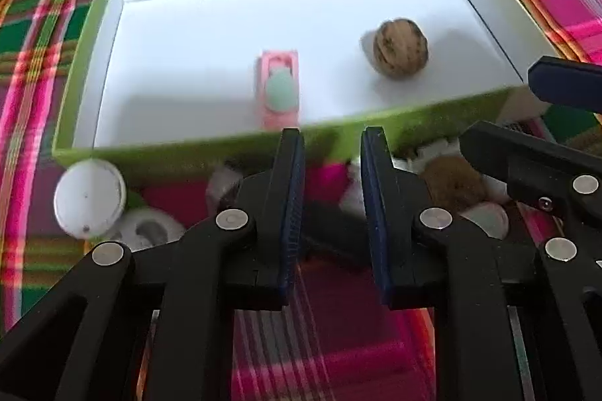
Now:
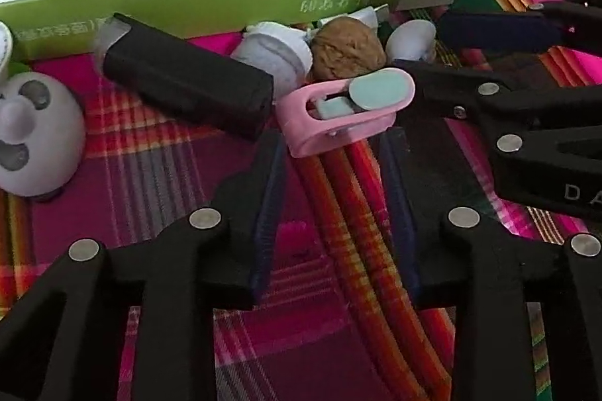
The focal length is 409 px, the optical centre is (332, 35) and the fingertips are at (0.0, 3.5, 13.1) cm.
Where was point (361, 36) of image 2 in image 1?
[461, 175]
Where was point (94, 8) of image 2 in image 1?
[204, 154]
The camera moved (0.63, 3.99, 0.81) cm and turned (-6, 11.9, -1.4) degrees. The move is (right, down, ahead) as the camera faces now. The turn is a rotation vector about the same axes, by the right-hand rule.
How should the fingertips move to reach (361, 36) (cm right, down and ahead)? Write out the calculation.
Same point in image 1: (461, 175)
Lens distortion: too large to triangulate
Depth ≈ 15.6 cm
Right of the camera = (x - centre x) * depth / focal length = (361 - 332) * 15.6 / 409 = 1.1 cm
Down from the camera = (y - centre y) * depth / focal length = (36 - 35) * 15.6 / 409 = 0.0 cm
Offset = (right, down, depth) - fingertips = (1.1, 0.0, 15.6) - (0.0, 3.5, 13.1) = (1.1, -3.5, 2.5) cm
Would closing now pinch that exact spot? no
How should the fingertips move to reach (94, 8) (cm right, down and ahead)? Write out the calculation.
Same point in image 1: (204, 154)
Lens distortion: too large to triangulate
Depth ≈ 13.3 cm
Right of the camera ≈ -8.8 cm
Down from the camera ≈ -1.0 cm
Offset = (right, down, depth) - fingertips = (-8.8, -1.0, 13.3) - (0.0, 3.5, 13.1) = (-8.8, -4.5, 0.2) cm
Would closing now pinch that exact spot? no
